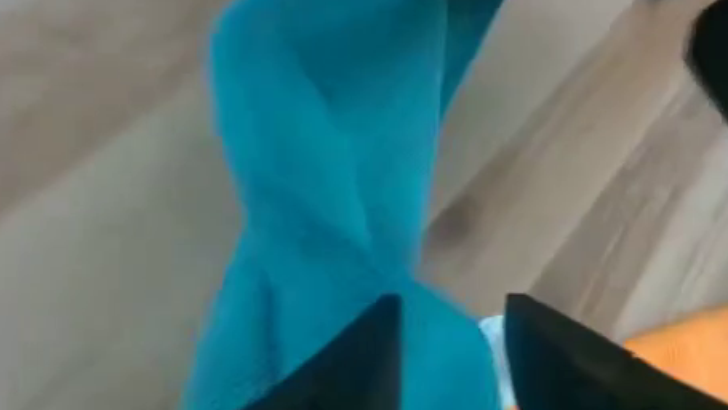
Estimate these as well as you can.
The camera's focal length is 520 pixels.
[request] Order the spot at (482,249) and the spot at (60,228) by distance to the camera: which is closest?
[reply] the spot at (60,228)
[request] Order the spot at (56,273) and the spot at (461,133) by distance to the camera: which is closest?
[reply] the spot at (56,273)
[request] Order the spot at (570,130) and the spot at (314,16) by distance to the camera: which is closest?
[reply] the spot at (314,16)
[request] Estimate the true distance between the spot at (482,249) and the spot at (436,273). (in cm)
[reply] ~2.1 centimeters
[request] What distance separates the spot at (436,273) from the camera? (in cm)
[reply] ~18.0 centimeters
